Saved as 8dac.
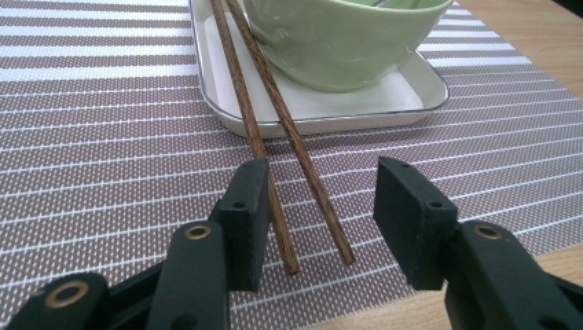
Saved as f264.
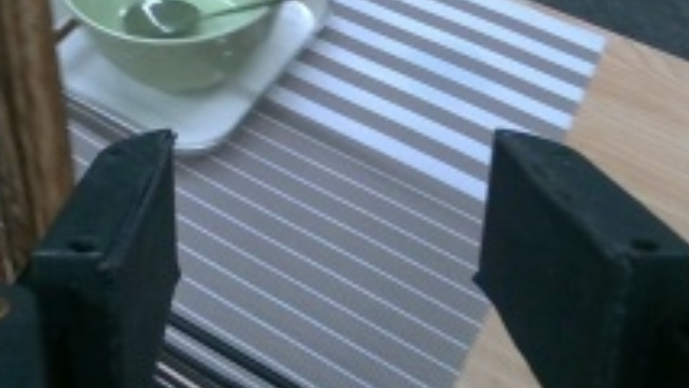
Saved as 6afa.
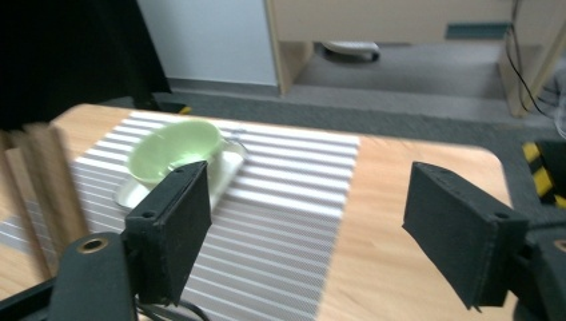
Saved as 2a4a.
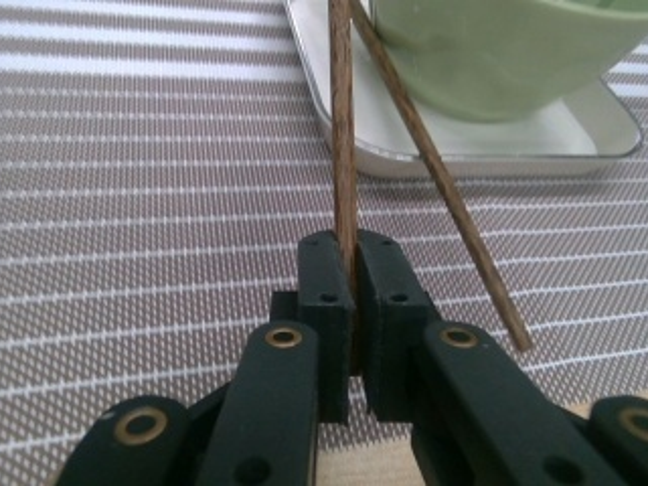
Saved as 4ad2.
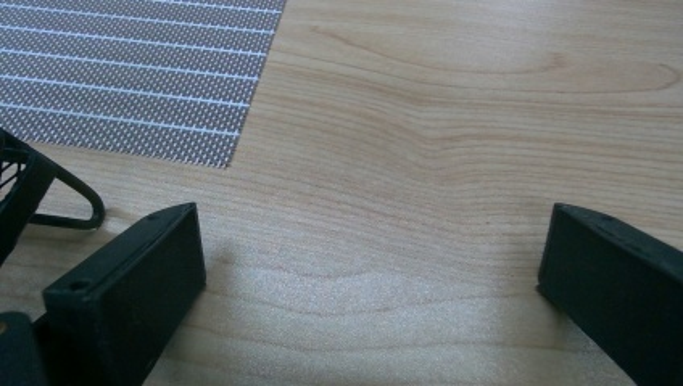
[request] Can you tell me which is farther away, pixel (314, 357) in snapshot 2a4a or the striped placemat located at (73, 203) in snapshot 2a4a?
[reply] The striped placemat located at (73, 203) in snapshot 2a4a.
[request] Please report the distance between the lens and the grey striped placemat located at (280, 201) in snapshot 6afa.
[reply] 0.364 m.
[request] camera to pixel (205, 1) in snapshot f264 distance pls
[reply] 0.403 m.
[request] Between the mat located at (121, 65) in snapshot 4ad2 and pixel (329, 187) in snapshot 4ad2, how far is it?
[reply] 0.096 m.
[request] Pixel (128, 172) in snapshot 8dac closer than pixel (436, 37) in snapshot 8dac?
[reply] Yes.
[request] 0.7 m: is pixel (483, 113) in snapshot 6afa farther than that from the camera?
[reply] Yes.
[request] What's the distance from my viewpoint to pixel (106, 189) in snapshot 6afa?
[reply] 0.422 m.
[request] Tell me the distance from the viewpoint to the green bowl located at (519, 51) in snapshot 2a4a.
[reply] 0.156 m.
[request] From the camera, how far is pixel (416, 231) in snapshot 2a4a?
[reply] 0.164 m.
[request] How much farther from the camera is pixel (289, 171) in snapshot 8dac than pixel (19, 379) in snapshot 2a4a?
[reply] 0.046 m.
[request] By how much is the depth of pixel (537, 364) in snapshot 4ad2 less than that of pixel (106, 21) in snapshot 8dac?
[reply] 0.118 m.
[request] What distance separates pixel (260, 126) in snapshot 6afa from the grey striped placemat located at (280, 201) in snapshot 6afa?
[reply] 0.166 m.
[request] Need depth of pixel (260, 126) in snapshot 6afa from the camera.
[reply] 0.486 m.
